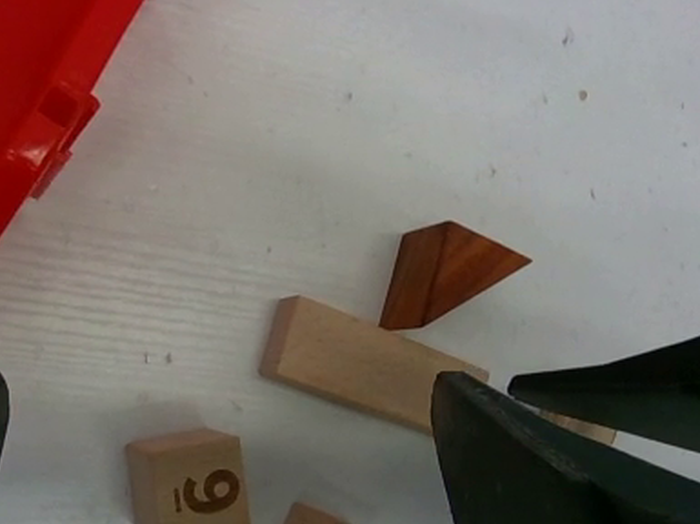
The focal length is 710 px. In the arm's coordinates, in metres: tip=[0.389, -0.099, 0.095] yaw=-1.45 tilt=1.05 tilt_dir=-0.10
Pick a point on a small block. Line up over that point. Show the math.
Small block: pixel (190, 484)
Where the gripper would land: (120, 421)
Error right in the image ~ 0.016 m
Error up in the image ~ -0.019 m
Image right, in the arm's axes = (cos(yaw), sin(yaw)) = (cos(-1.45), sin(-1.45)) = (0.121, -0.993)
Image up, in the arm's axes = (-sin(yaw), cos(yaw)) = (0.993, 0.121)
Move = error right * image right + error up * image up = 0.016 * (0.121, -0.993) + (-0.019) * (0.993, 0.121) = (-0.017, -0.018) m
Target = tip + move = (0.389, -0.099) + (-0.017, -0.018) = (0.372, -0.117) m
Length of the move = sqrt((-0.017)**2 + (-0.018)**2) = 0.025 m
Lined up before moving (within 0.02 m)? 0.025 >= 0.02, so no
